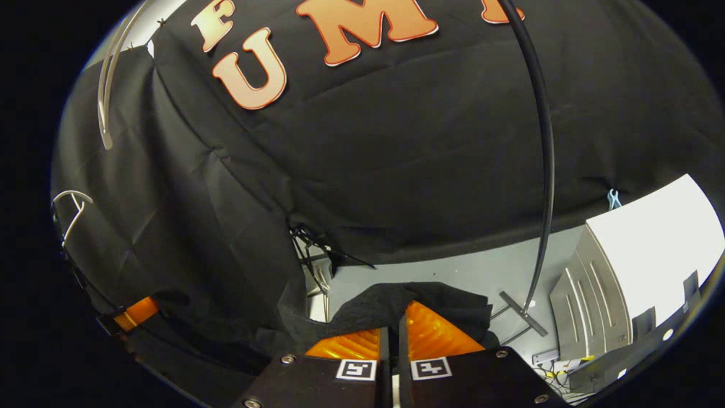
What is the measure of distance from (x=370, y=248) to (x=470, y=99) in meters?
0.965

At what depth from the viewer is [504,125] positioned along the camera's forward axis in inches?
25.36

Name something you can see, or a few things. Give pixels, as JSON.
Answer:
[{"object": "garment", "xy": [406, 300]}]

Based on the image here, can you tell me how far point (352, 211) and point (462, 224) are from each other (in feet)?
1.706

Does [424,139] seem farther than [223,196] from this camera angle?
No

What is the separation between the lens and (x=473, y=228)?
1.005 meters

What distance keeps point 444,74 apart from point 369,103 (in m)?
0.277

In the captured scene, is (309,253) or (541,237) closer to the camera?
(541,237)

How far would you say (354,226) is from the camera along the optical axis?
1144mm

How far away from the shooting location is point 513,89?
54.7 centimetres

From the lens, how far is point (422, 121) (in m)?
0.717

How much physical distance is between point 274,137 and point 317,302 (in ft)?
3.420

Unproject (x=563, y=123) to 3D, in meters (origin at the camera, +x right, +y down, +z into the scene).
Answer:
(0.737, -0.331, 0.551)

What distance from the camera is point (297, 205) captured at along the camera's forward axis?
44.51 inches

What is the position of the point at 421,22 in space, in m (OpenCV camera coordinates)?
(0.160, -0.634, 0.473)

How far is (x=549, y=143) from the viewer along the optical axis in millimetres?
232

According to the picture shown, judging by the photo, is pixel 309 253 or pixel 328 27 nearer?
pixel 328 27

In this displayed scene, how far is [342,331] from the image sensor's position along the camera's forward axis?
0.329 feet
